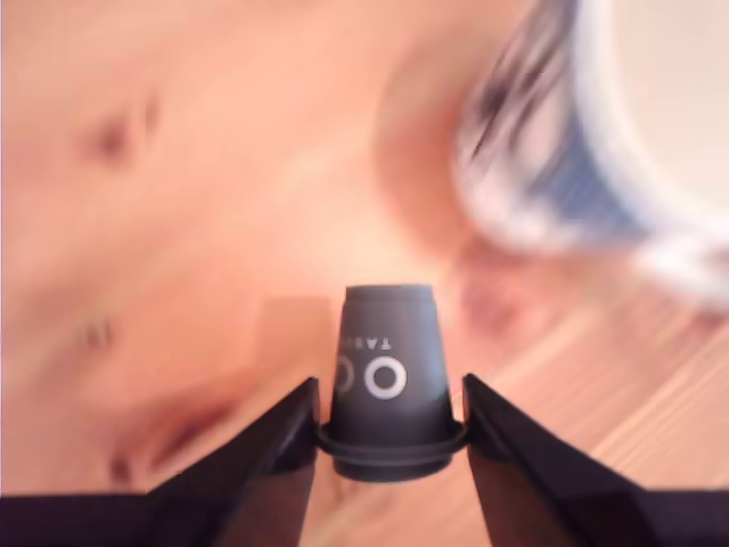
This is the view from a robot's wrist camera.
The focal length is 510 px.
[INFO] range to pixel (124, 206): 176 mm
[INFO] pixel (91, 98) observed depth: 173 mm
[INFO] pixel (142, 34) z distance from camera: 176 mm
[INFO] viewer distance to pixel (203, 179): 182 mm
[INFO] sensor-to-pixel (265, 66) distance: 185 mm
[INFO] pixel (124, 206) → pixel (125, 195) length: 4 mm
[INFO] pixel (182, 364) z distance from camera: 180 mm
